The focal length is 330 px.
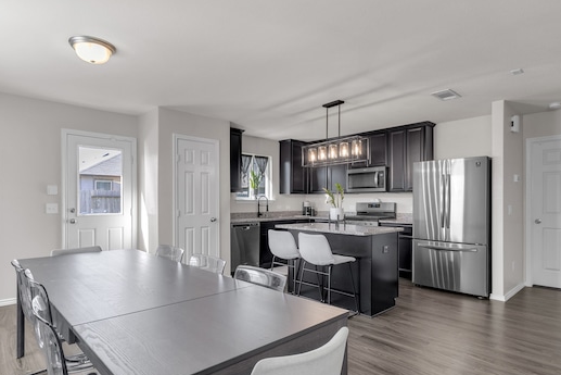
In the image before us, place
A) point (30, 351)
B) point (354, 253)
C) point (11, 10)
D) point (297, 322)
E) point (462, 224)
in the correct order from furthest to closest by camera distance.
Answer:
1. point (462, 224)
2. point (354, 253)
3. point (30, 351)
4. point (11, 10)
5. point (297, 322)

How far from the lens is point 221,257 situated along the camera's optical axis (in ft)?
16.9

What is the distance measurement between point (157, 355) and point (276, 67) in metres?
2.81

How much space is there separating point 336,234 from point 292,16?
235 centimetres

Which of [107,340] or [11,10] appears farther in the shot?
[11,10]

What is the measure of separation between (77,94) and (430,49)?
373cm

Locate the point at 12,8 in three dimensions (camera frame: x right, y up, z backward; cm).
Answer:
(-174, 116, -215)

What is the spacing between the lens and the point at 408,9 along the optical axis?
91.1 inches

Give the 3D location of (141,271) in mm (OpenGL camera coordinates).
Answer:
(-951, -573, -2211)

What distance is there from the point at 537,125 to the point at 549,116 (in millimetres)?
164

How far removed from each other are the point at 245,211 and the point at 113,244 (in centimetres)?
256

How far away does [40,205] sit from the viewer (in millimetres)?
3977

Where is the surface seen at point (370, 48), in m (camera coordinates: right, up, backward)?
(0.73, 1.13, -2.86)

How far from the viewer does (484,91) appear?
4.05m

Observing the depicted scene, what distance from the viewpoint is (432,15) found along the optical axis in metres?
2.40

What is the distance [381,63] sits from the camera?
3.17 metres

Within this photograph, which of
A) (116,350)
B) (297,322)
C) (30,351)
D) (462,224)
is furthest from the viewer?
(462,224)

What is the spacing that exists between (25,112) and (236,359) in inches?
173

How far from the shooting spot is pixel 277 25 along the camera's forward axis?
8.15 feet

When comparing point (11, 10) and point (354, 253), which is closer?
point (11, 10)

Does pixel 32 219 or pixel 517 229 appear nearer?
pixel 32 219

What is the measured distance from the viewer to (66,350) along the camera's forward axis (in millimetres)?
2598

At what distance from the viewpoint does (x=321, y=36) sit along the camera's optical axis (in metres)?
2.65
